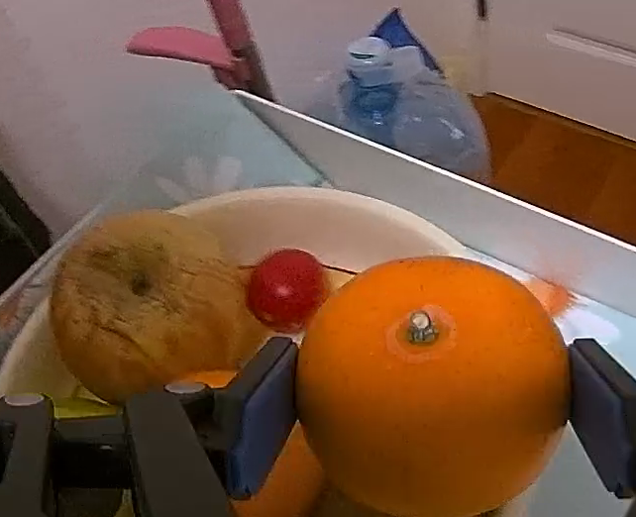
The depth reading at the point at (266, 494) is 20.7cm.
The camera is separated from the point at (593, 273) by 26.5cm.
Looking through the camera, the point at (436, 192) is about 29.2cm away.
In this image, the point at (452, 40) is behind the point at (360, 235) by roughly 111.8cm.
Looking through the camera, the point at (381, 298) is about 13.1cm away.
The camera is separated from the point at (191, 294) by 24.7cm.
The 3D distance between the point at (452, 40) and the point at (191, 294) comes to 128.4cm.
